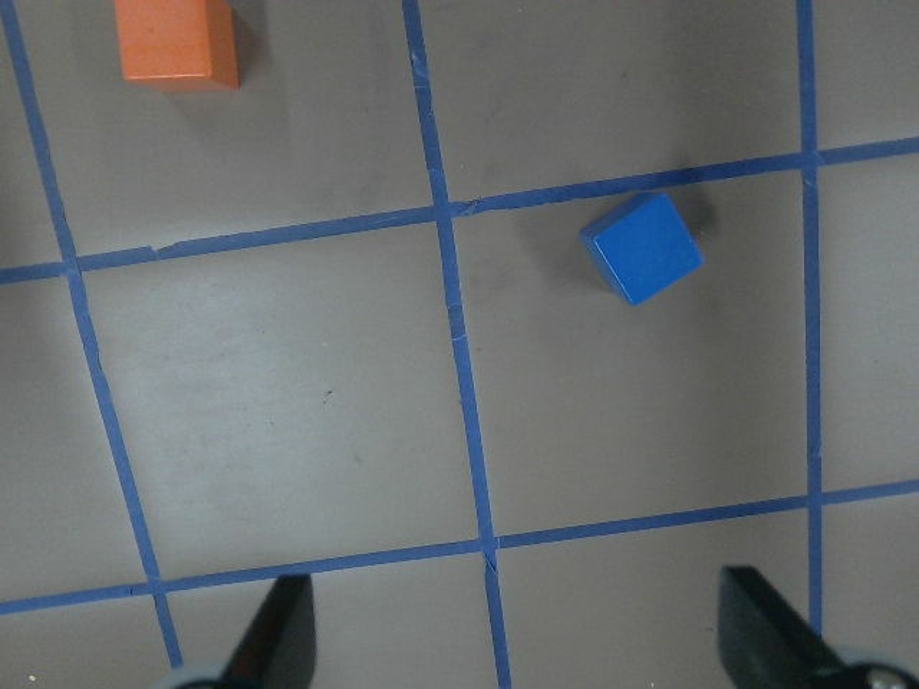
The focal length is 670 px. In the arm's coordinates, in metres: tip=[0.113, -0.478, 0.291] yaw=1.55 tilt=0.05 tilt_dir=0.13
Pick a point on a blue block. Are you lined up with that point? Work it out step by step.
Blue block: at (642, 247)
Spot straight below the gripper: (477, 359)
Offset right in the picture ~ 0.095 m
Offset up in the picture ~ 0.074 m
Picture right, in the arm's axes = (cos(yaw), sin(yaw)) = (cos(1.55), sin(1.55)) = (0.021, 1.000)
Picture up, in the arm's axes = (-sin(yaw), cos(yaw)) = (-1.000, 0.021)
Move = offset right * picture right + offset up * picture up = 0.095 * (0.021, 1.000) + 0.074 * (-1.000, 0.021) = (-0.072, 0.097) m
Target = tip + move = (0.113, -0.478) + (-0.072, 0.097) = (0.041, -0.381) m
Length of the move = sqrt((-0.072)**2 + 0.097**2) = 0.121 m
Lined up (within 0.02 m)? 0.121 >= 0.02, so no
